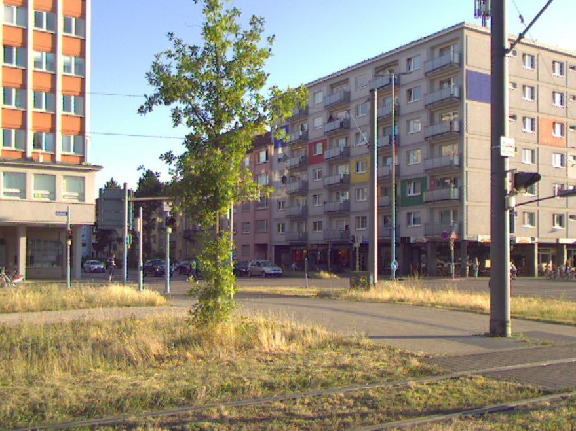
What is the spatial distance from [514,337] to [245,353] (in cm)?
495

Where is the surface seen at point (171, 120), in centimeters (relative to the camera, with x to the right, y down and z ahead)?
(-178, -139, 975)

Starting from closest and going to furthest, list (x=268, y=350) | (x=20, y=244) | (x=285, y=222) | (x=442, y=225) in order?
(x=268, y=350)
(x=20, y=244)
(x=442, y=225)
(x=285, y=222)

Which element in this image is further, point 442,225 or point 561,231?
point 561,231

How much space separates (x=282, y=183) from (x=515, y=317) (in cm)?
6512

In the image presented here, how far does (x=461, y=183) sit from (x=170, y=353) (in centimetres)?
5033

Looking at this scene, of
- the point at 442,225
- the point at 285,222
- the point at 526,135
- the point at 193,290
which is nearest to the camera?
the point at 193,290

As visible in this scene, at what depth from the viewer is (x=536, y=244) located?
65.9 meters

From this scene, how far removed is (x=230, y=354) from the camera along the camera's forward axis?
911 cm

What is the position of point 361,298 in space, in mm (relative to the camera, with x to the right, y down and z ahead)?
(2069, 2293, 18608)

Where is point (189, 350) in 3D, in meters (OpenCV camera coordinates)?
(-1.44, 1.89, 9.24)

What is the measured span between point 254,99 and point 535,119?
57.4 metres

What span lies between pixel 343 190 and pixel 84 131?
31.5 metres

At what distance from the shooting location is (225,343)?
31.4 feet

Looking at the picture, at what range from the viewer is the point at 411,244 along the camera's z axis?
6491 centimetres

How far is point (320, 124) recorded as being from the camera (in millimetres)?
72876

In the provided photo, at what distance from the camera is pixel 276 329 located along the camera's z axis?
11.3m

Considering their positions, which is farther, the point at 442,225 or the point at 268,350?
the point at 442,225

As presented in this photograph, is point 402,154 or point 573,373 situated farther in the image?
point 402,154

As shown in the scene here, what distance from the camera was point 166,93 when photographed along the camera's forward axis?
10105mm

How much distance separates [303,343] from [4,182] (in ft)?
129

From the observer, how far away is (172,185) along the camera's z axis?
10215 millimetres

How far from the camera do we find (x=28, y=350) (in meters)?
9.53
